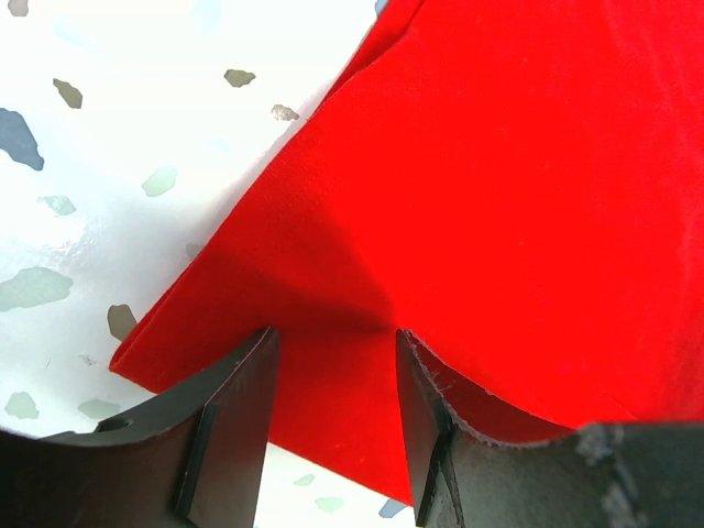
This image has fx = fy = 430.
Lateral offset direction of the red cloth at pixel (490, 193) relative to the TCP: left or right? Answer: Right
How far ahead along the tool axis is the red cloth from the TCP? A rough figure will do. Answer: 56 millimeters
